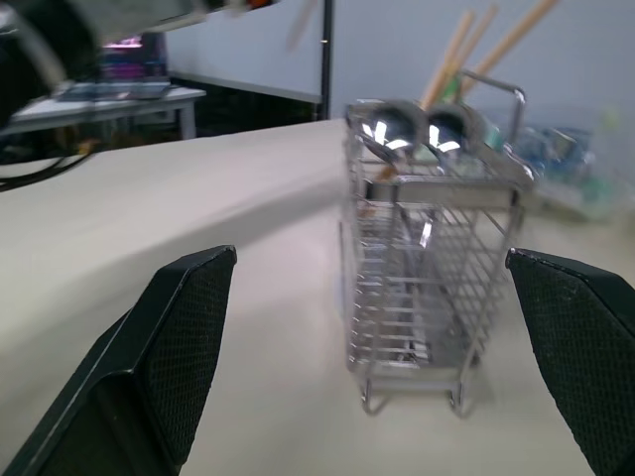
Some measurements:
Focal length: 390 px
Of the spot at (63, 23) and the spot at (199, 379), the lower depth value goes to the spot at (199, 379).
Along the camera's viewing axis, the spot at (51, 44) is 231 mm out.
In camera coordinates, the spot at (599, 388) has a depth of 68 mm.
The depth gap between the spot at (181, 320) and the farther spot at (423, 424) is 163 mm.
The spot at (61, 20) appears at a camera distance of 230 mm.
The vector from the spot at (51, 44) to the spot at (63, 23) has a length of 15 mm.
The distance separating the spot at (423, 424) and the spot at (599, 388) is roughly 186 mm.
